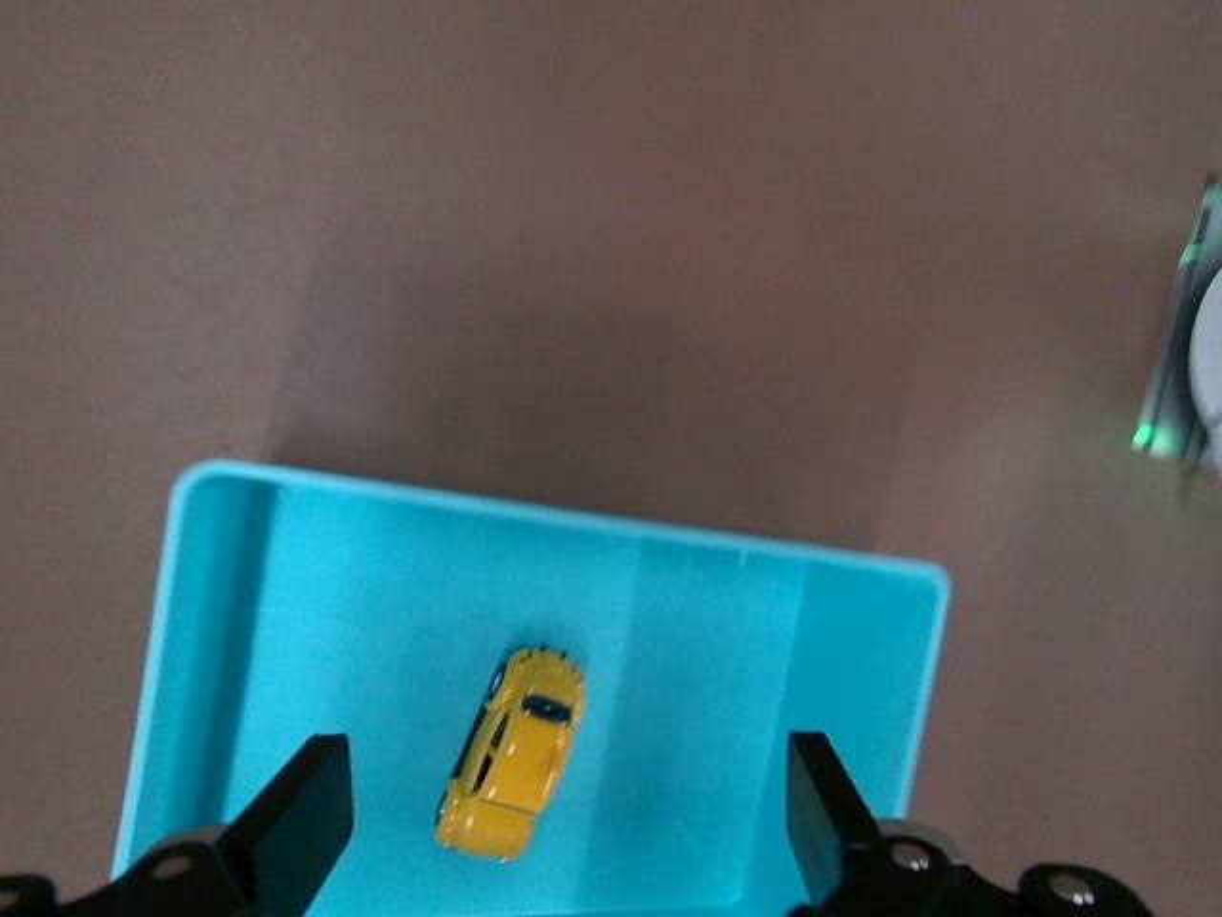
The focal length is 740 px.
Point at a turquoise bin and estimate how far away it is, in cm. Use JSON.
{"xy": [329, 602], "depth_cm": 34.2}
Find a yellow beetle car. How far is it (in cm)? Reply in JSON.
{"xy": [516, 753], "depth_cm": 33.5}
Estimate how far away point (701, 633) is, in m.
0.406
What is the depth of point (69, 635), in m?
0.313
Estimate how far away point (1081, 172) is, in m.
0.471
